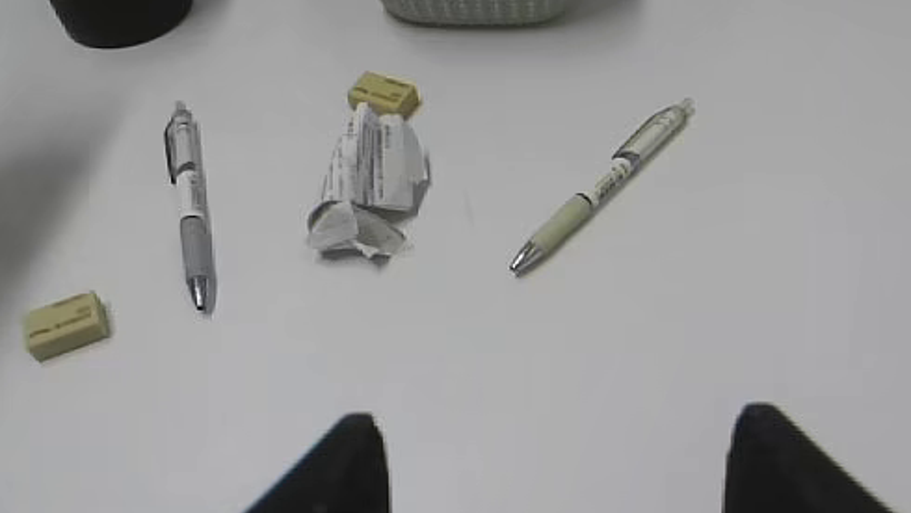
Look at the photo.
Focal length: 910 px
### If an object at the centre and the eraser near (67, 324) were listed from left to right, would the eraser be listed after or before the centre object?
before

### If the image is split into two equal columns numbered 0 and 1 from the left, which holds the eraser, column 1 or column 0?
column 0

